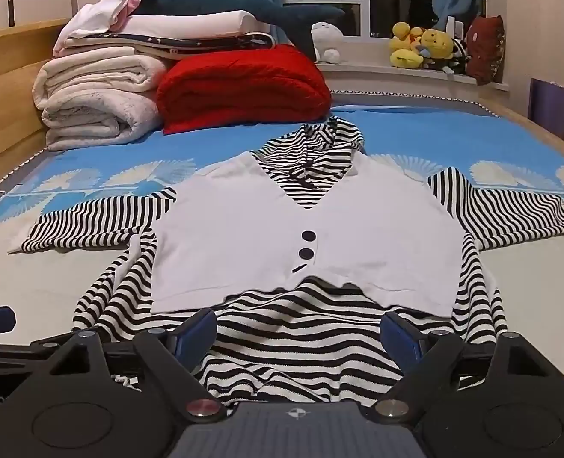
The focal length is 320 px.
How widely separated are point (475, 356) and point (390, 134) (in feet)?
3.149

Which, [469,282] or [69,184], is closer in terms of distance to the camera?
[469,282]

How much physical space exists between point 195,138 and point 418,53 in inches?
47.70

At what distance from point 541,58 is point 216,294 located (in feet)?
6.005

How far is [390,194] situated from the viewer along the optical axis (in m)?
0.575

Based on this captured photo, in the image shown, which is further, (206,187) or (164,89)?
(164,89)

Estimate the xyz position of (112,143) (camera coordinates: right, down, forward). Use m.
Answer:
(-0.635, -0.323, 1.047)

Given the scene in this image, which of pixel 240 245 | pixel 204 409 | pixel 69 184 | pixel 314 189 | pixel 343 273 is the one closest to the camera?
pixel 204 409

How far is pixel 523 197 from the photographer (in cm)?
55.0

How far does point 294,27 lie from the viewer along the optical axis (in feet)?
3.423

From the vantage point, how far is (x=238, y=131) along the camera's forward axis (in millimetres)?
1001

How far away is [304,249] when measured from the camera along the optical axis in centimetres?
46.1

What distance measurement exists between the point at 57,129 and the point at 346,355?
4.556 ft

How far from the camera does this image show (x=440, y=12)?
1.553 metres

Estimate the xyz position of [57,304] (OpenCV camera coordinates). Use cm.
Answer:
(-34.2, 10.9, 38.9)

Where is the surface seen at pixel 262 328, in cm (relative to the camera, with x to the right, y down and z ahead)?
(-2.1, 10.5, 32.7)

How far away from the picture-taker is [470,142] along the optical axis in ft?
2.853

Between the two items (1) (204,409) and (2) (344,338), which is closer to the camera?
(1) (204,409)

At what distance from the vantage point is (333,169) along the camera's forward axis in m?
0.667

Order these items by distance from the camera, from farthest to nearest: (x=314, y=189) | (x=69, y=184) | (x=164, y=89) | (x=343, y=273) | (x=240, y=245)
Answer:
(x=164, y=89) > (x=69, y=184) > (x=314, y=189) > (x=240, y=245) > (x=343, y=273)

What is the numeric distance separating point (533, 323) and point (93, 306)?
0.540 m

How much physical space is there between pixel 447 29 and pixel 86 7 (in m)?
2.036

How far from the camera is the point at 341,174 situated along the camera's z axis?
2.170ft
